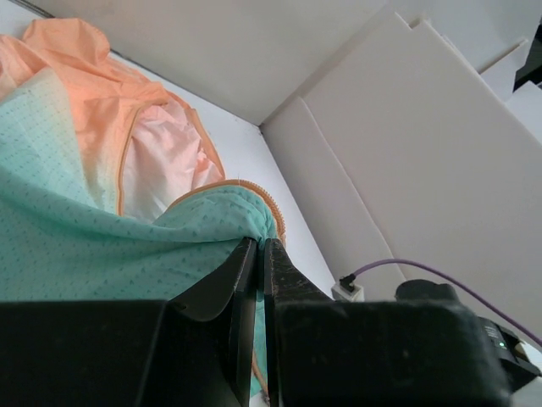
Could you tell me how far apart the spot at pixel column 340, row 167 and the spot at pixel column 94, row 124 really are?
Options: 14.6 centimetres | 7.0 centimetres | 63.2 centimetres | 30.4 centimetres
63.2 centimetres
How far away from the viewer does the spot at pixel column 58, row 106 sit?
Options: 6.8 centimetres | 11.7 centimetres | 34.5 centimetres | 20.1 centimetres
34.5 centimetres
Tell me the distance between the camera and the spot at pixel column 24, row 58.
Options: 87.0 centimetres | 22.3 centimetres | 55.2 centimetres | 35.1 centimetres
35.1 centimetres
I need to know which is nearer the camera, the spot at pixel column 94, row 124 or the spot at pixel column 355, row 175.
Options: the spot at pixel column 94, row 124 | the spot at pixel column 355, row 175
the spot at pixel column 94, row 124
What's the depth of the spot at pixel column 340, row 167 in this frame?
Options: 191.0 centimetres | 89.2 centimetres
89.2 centimetres
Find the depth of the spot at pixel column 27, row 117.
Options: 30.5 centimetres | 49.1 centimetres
30.5 centimetres
